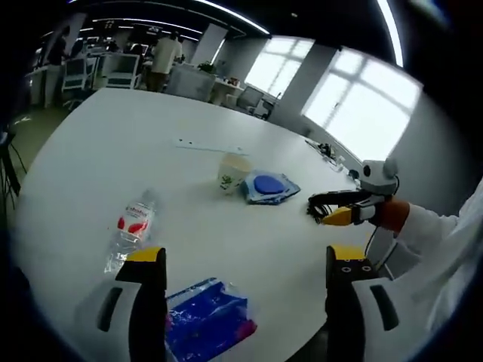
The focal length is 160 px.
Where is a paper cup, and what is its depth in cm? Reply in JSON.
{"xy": [232, 171], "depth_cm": 33.3}
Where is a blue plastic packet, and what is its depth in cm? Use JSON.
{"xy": [213, 305], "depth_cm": 16.6}
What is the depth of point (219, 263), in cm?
23.6
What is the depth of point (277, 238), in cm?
33.9
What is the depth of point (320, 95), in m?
2.363
